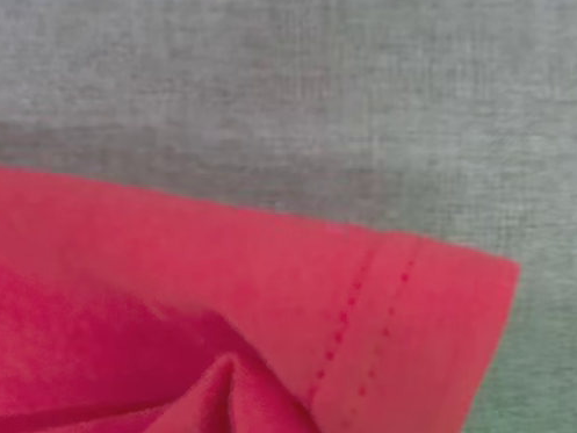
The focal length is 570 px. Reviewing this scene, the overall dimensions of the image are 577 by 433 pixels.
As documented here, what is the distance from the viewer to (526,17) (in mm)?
128

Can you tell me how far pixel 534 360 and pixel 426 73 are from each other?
67mm

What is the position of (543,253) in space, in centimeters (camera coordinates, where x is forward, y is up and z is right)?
(12.1, -0.8, 5.6)

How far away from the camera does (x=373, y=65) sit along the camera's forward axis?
126mm

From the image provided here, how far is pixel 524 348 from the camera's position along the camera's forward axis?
118 mm

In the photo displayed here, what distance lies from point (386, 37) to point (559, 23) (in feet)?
0.128

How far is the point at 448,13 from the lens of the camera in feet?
0.420

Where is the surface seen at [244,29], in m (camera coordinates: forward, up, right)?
(0.128, 0.039, -0.009)

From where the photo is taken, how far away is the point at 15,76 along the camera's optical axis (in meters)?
0.127

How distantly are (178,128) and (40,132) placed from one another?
2.8cm

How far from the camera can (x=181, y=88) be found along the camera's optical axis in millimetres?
126

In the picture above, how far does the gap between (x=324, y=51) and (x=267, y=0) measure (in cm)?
1.6

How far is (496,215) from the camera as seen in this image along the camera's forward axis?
0.400ft

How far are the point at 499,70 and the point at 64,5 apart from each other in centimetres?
9.3

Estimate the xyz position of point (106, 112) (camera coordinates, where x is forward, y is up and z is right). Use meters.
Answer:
(0.125, 0.021, -0.037)

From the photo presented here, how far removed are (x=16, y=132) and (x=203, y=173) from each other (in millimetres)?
39

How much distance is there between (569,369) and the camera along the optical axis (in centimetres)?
11.8

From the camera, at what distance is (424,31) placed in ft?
0.418
